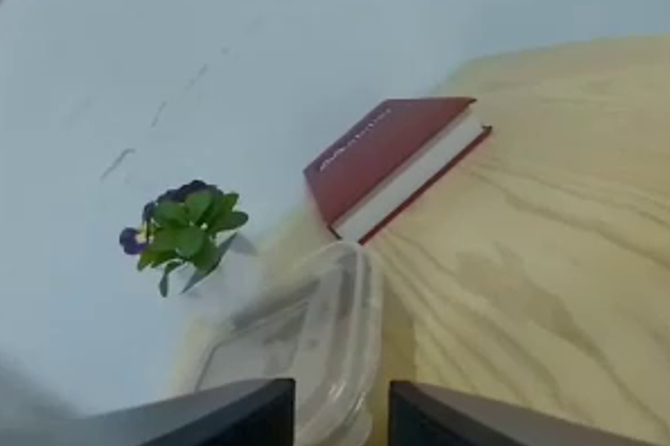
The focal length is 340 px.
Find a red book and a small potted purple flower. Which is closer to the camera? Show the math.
Red book: pixel (400, 147), depth ≈ 30.9 cm
Small potted purple flower: pixel (186, 226), depth ≈ 26.8 cm
Depths: 26.8 < 30.9
Closer: small potted purple flower
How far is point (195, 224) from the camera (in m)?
0.274
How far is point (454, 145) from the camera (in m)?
0.288
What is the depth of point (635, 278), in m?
0.118
